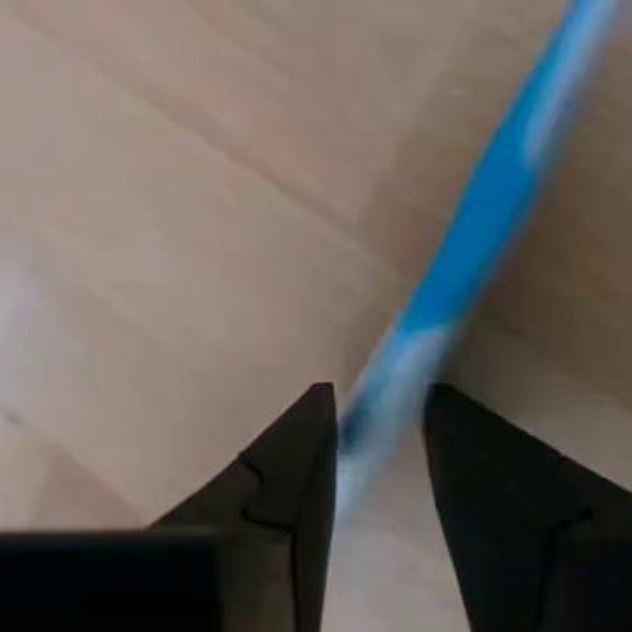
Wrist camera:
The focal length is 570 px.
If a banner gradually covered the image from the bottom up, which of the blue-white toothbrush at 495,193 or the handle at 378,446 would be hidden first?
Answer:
the handle
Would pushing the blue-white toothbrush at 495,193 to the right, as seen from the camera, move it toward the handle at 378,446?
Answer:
no
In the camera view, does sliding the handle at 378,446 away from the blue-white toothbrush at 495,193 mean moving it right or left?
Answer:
left
